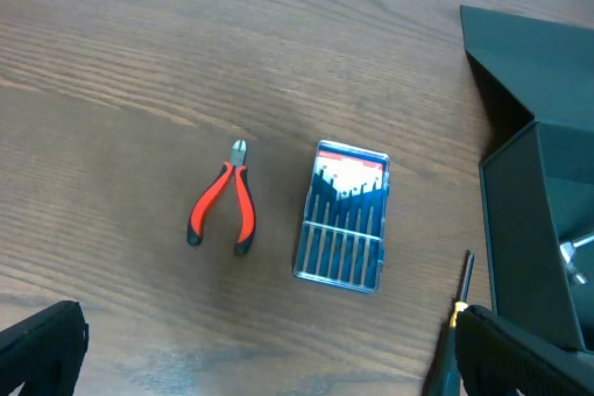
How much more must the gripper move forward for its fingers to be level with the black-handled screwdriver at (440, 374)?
12.7 cm more.
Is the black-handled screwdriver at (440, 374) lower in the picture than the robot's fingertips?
Yes.
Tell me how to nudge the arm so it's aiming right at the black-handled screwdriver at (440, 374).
Correction is 13.1 cm to the right and 18.3 cm down.
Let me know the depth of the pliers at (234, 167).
It's about 34.7 cm away.
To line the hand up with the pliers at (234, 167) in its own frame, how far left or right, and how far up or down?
The sideways and vertical offset from the gripper's axis to the pliers at (234, 167) is 3.3 cm to the left and 6.2 cm down.
